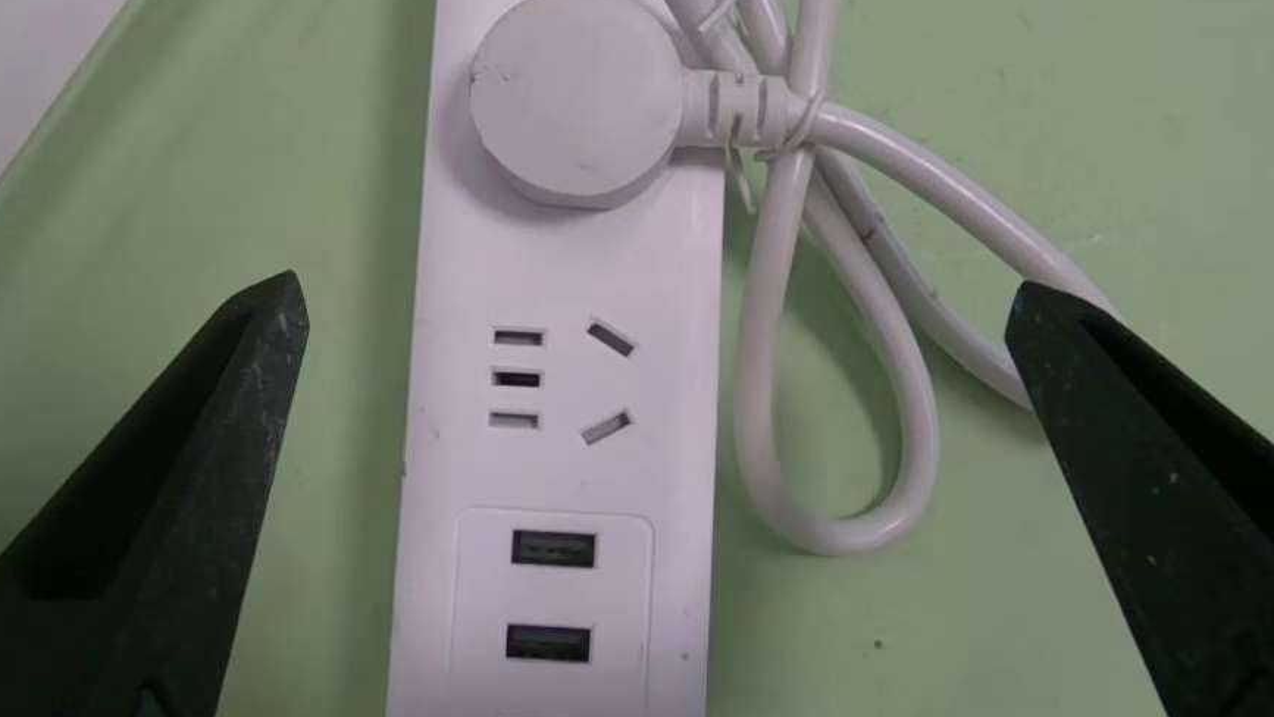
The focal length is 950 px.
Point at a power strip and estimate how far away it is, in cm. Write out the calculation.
Pixel: (550, 642)
Edges: (415, 319), (717, 340)
Span in pixels = √((717 - 415)² + (340 - 319)²) = 303 px
True span ≈ 4.7 cm
Distance from the camera = focal length × true span / span in pixels = 950 × 4.7 / 303 = 14.7 cm
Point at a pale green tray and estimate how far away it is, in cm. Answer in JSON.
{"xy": [1189, 11], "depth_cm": 18.2}
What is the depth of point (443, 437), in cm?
14.7
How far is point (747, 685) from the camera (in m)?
0.170
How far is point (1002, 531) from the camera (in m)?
0.172
